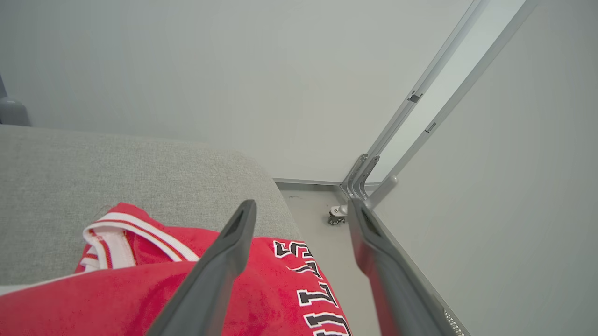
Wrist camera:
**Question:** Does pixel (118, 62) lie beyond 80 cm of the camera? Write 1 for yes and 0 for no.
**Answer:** 0

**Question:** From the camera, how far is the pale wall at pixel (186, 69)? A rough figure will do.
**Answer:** approximately 50 cm

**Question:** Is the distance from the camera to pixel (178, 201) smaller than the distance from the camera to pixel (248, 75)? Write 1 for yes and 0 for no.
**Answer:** 1

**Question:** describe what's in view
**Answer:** A red garment with white trim and black-and-white lettering lies on a grey fabric-like surface in front of the gripper fingers, with pale walls and a metal frame behind.

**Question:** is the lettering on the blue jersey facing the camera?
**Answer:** The jersey is red, not blue, and its lettering is partly visible near the right edge.

